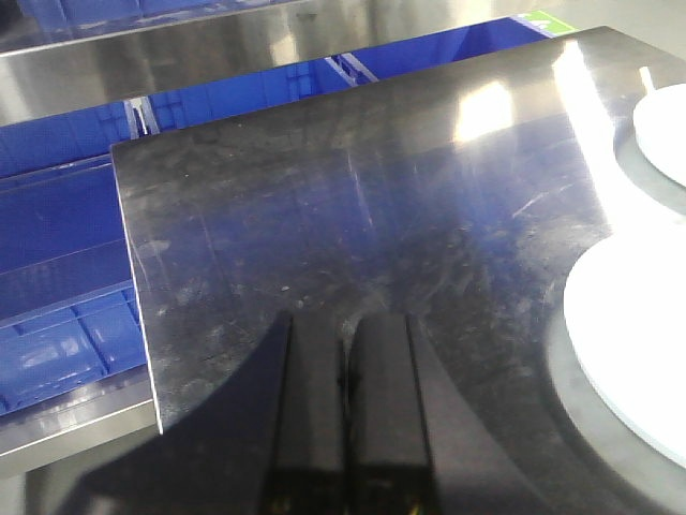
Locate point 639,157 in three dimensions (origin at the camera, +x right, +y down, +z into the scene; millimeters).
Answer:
(264, -66, 459)

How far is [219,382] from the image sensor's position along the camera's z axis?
0.315m

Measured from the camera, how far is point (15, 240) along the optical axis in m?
0.916

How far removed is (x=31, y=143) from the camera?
950 mm

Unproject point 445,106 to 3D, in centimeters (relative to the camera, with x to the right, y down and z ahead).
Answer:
(11.5, -12.9, 53.7)

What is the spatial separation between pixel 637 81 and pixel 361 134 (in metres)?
0.296

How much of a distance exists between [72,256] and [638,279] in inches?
35.23

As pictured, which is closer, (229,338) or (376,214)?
(229,338)

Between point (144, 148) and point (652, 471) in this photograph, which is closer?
point (652, 471)

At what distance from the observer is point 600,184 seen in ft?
1.423

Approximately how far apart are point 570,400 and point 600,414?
0.051 feet

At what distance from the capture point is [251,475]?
64 millimetres

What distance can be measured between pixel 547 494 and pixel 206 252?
267mm

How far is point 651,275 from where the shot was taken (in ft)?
1.141

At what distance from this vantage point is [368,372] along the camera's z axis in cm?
9.3

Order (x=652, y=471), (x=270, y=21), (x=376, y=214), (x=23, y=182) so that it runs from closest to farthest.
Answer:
(x=652, y=471) < (x=376, y=214) < (x=270, y=21) < (x=23, y=182)

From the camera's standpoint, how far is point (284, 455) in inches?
2.88

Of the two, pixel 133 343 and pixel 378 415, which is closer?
pixel 378 415

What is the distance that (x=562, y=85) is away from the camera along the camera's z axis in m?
0.556

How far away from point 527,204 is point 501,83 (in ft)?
0.665

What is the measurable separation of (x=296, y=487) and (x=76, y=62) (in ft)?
1.698

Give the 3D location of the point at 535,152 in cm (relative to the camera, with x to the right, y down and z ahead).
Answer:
(18.0, -7.2, 47.1)

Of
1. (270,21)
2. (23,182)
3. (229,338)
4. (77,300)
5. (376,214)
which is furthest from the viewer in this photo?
(23,182)
